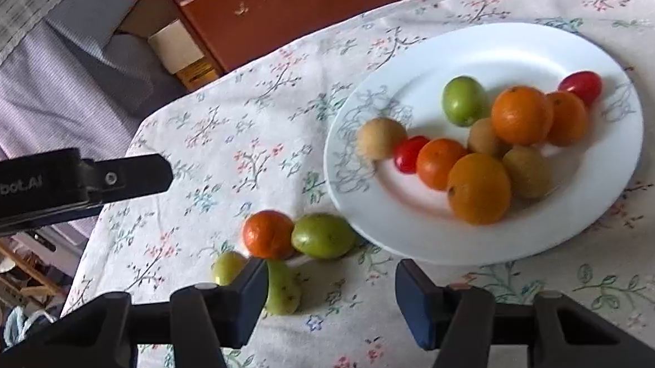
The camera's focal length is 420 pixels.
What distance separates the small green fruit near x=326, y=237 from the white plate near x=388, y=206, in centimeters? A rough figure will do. 4
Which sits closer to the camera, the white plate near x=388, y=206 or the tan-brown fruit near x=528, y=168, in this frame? tan-brown fruit
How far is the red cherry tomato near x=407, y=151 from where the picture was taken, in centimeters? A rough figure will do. 24
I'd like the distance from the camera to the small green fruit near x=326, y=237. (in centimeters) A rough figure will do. 22
